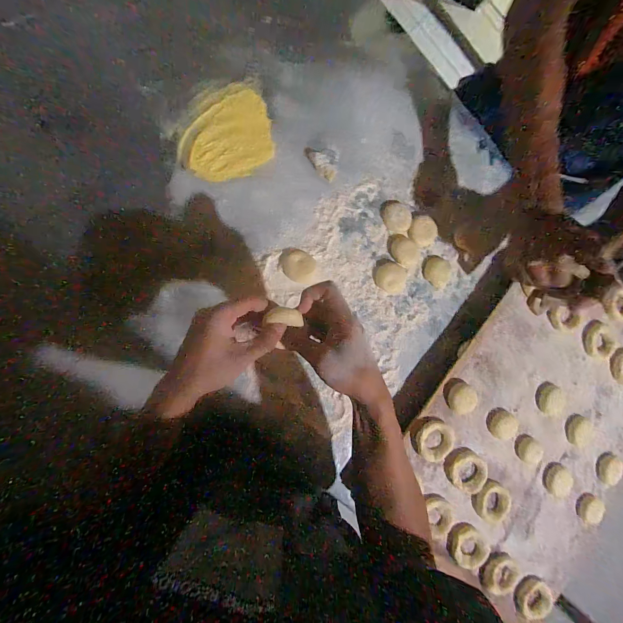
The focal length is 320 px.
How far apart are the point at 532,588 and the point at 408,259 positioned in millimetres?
607

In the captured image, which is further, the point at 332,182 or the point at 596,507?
the point at 596,507

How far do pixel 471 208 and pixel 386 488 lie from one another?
0.478 metres

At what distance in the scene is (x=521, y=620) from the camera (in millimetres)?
546

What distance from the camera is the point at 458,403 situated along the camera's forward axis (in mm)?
529

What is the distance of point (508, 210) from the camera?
541 millimetres

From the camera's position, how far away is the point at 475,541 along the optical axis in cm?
52.6

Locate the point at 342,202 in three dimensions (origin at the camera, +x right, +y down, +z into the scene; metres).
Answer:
(0.050, -0.176, 0.519)

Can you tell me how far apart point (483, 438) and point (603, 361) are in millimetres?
298

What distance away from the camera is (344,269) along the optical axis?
51.4 cm

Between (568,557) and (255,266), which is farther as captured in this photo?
(568,557)

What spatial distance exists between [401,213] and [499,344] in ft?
0.919

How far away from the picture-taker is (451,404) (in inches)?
20.76

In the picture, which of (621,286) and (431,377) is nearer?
(431,377)

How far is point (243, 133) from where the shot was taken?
0.478m

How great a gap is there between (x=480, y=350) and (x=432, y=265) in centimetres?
16.7

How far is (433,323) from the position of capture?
0.561m

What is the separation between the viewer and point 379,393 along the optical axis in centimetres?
34.2

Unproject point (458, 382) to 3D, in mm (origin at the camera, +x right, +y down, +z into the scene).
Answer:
(245, 118, 536)

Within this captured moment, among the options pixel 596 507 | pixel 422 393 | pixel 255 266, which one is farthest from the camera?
pixel 596 507

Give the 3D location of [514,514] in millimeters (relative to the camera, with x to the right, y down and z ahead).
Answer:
(346, 347, 551)

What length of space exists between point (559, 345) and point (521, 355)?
8.3cm

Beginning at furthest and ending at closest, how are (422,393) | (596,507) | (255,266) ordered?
(596,507) → (422,393) → (255,266)
